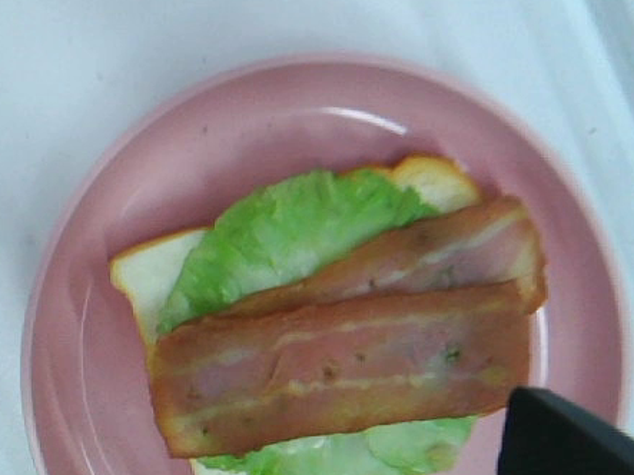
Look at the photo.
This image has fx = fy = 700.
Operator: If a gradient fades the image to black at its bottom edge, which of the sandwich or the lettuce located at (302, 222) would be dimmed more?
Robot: the sandwich
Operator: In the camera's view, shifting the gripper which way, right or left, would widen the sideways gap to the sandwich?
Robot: left
